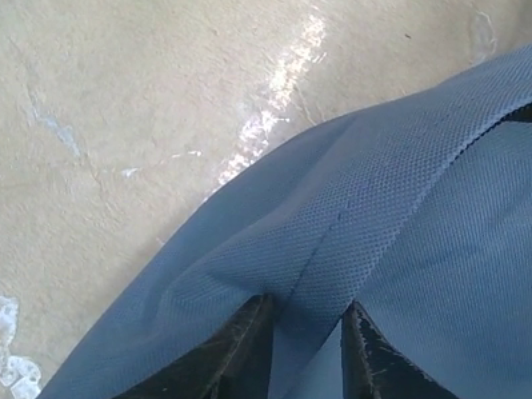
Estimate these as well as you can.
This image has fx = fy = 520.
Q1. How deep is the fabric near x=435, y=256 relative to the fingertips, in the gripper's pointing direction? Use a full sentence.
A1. The forward distance from the fingertips along the gripper's axis to the fabric near x=435, y=256 is 3.5 centimeters.

